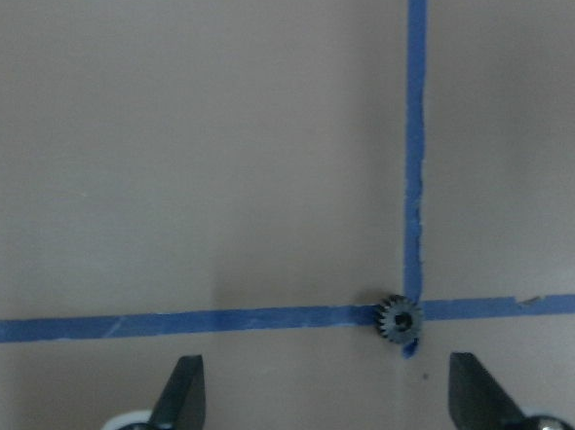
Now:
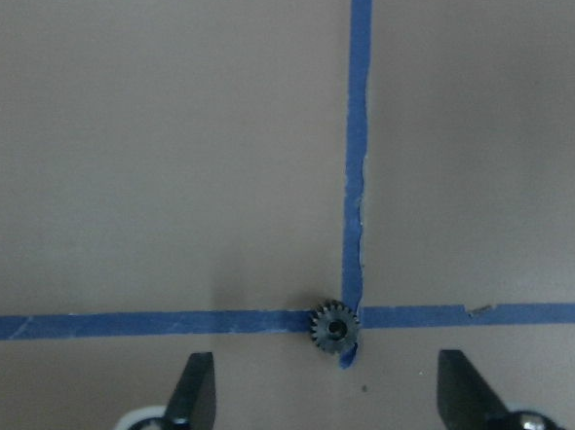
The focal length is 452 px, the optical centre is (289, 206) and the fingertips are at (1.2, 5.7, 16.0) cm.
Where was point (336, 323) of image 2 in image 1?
[401, 316]
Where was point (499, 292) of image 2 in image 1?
[546, 284]
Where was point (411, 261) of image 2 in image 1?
[466, 257]
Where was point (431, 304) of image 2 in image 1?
[485, 296]
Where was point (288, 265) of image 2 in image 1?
[356, 263]
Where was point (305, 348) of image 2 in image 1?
[372, 340]
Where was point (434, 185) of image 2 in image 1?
[486, 185]
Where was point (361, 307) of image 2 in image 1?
[421, 301]
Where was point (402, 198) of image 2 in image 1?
[457, 199]
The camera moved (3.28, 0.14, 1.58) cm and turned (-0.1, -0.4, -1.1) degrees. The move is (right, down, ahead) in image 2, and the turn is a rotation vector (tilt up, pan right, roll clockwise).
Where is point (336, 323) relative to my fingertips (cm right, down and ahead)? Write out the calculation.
Same point in image 1: (401, 316)
Lens distortion: small
Without the rotation = (401, 316) rotated by (0.1, 0.4, 1.1) degrees = (402, 318)
Shift in x = 402 - 336 = 66 px
Pixels from centre = 402 - 289 = 113 px
Depth = (focal length * move right - pixels from centre * move ahead) / shift = (452 * 3.28 - 113 * 1.58) / 66 = (1482.56 - 178.54) / 66 = 1304.02 / 66 = 19.8 cm
Right of the camera = (x - centre x) * depth / focal length = (336 - 289) * 19.8 / 452 = 2.1 cm
Down from the camera = (y - centre y) * depth / focal length = (323 - 206) * 19.8 / 452 = 5.1 cm
Offset = (right, down, depth) - fingertips = (2.1, 5.1, 19.8) - (1.2, 5.7, 16.0) = (0.9, -0.6, 3.8) cm
Between the fingers? no
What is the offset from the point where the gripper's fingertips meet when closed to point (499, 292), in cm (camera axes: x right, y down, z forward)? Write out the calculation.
Same point in image 1: (546, 284)
Lens distortion: small
Without the rotation = (546, 284) rotated by (0.1, 0.4, 1.1) degrees = (549, 288)
Shift in x = 549 - 499 = 50 px
Pixels from centre = 549 - 289 = 260 px
Depth = (focal length * move right - pixels from centre * move ahead) / shift = (452 * 3.28 - 260 * 1.58) / 50 = (1482.56 - 410.8) / 50 = 1071.76 / 50 = 21.4 cm
Right of the camera = (x - centre x) * depth / focal length = (499 - 289) * 21.4 / 452 = 9.9 cm
Down from the camera = (y - centre y) * depth / focal length = (292 - 206) * 21.4 / 452 = 4.1 cm
Offset = (right, down, depth) - fingertips = (9.9, 4.1, 21.4) - (1.2, 5.7, 16.0) = (8.7, -1.6, 5.4) cm
Between the fingers? no
